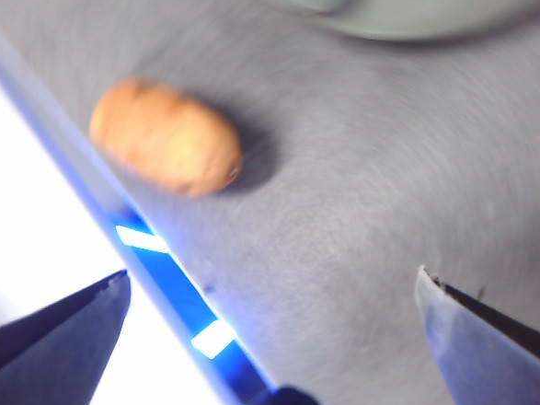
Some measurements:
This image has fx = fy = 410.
**Question:** Which of pixel (530,128) and pixel (430,337) is at the front, depth-wise?
**Answer:** Pixel (430,337).

**Question:** Estimate the camera's range to the potato at (165,138). Report lengths in centimeters.
**Answer:** 22.9 centimetres.

**Question:** how far away is pixel (182,129) from the potato at (165,138)
Report lengths in centimeters.
**Answer:** 1.1 centimetres.

**Question:** Tell which is farther away: pixel (182,129) or pixel (33,355).
**Answer:** Pixel (182,129).

